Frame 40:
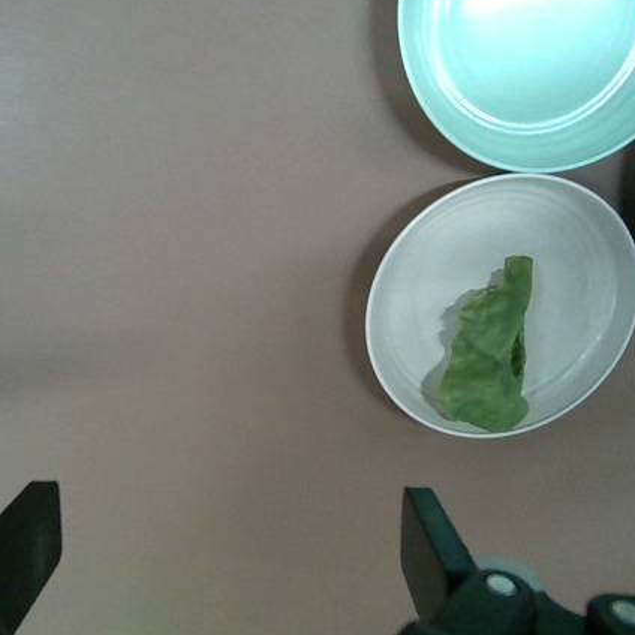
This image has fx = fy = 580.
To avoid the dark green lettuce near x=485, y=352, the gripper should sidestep left.
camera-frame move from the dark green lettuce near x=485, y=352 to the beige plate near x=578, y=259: 2.9 in to the right, 2.6 in up and 0.7 in forward
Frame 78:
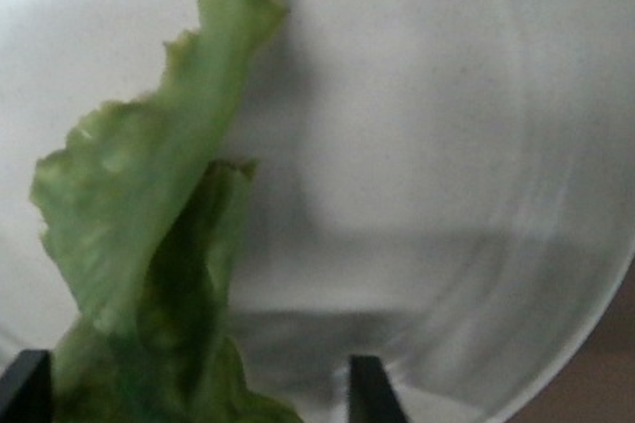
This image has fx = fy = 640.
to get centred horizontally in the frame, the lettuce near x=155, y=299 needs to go right.
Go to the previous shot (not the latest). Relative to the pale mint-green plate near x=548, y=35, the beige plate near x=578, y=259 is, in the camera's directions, 1.8 in to the right, 5.5 in down and 2.0 in forward.
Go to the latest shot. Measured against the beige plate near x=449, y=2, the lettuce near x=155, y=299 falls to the left in the image.
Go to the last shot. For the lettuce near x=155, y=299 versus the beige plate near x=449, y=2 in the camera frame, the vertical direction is down.
